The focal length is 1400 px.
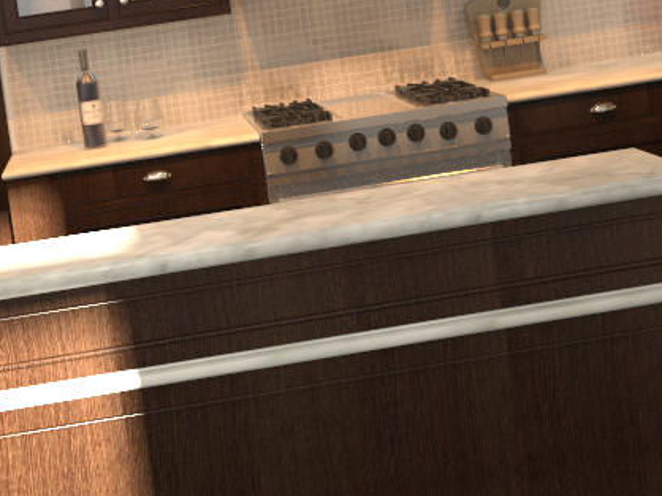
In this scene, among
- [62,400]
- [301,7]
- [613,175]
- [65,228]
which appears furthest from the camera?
[301,7]

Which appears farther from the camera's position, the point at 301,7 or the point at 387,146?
the point at 301,7

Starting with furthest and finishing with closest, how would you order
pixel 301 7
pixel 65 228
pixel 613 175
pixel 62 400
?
pixel 301 7, pixel 65 228, pixel 613 175, pixel 62 400

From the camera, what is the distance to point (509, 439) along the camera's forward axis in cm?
255

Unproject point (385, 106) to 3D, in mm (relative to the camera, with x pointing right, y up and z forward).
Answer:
(209, 530, 5333)

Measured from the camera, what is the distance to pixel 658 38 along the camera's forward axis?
590 centimetres

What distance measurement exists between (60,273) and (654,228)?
1027 millimetres

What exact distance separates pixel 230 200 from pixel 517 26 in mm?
1434

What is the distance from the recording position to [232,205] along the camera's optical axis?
514 centimetres

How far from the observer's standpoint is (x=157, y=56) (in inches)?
220

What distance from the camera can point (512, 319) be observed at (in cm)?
248

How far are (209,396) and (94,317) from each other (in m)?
0.24

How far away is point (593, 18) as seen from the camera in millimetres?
5836

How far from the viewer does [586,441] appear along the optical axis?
258cm

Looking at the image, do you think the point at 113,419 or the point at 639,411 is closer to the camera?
the point at 113,419

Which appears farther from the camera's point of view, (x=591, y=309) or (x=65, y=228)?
(x=65, y=228)

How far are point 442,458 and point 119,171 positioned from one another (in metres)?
2.75

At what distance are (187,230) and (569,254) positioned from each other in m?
0.67

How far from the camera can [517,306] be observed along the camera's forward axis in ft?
8.20

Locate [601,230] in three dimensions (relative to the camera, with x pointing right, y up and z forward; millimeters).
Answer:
(465, 35, 2508)

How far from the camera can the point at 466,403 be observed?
2530 millimetres

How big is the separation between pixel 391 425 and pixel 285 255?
0.35 m

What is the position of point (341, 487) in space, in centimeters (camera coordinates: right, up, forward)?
(1, -40, 252)
